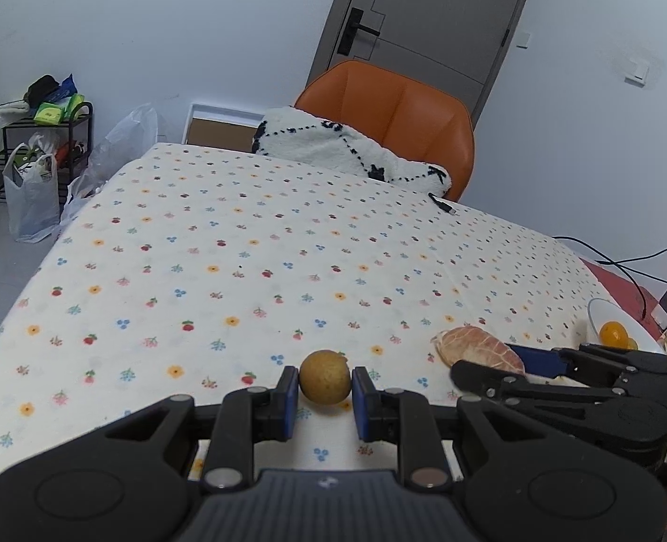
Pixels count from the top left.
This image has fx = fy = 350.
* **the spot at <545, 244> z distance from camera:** 0.514 m
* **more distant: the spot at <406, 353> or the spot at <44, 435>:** the spot at <406, 353>
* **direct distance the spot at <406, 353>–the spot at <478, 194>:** 1.557 m
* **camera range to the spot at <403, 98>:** 0.844 m
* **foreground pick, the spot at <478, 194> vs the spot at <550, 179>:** the spot at <550, 179>
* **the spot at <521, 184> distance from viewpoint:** 1.286 m
